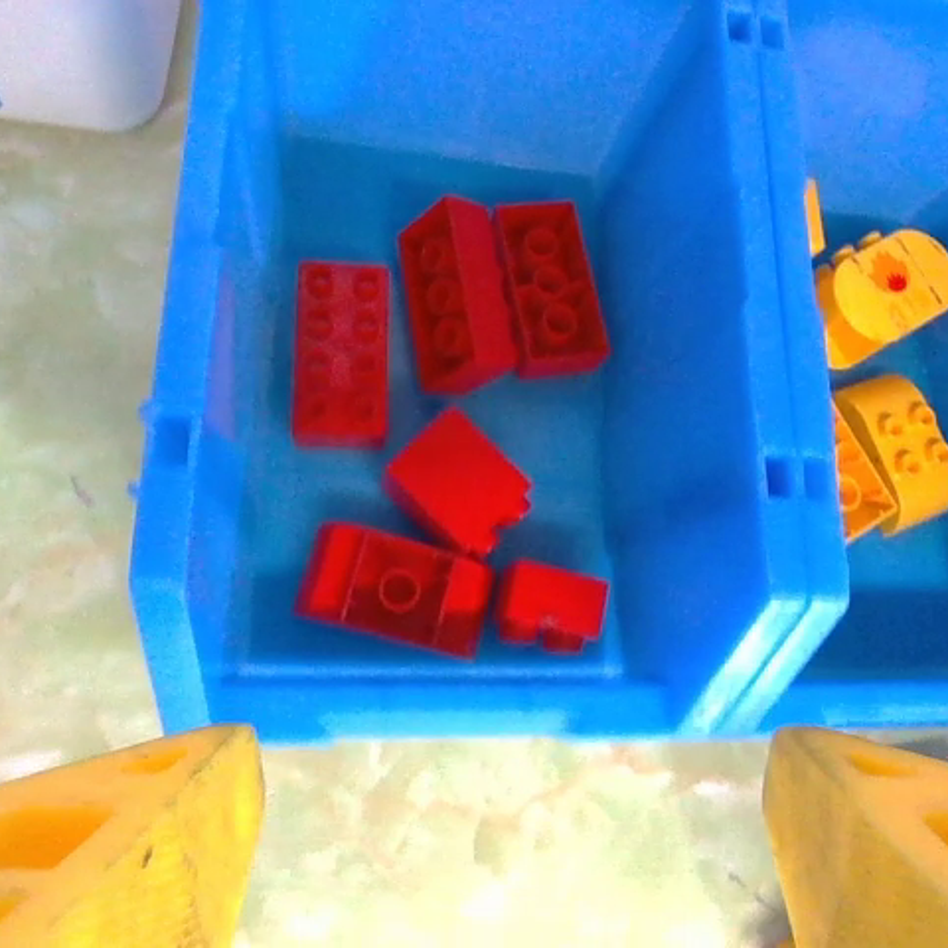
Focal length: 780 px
Query: Select the object closer to the gripper's fingertips: the small orange plastic brick at (887, 413) or the red lego at (453, 482).
Result: The red lego.
Query: which way does the small bottle move in the image to get to the red lego at (453, 482), up or down?
Result: Down.
Query: Along the image's horizontal axis, which side of the small bottle do the jaws fall on?
Result: Right.
Query: Is the gripper's fingertip position past the small bottle after moving 0.43 m forward? Write 1 for yes and 0 for no.
Result: 1
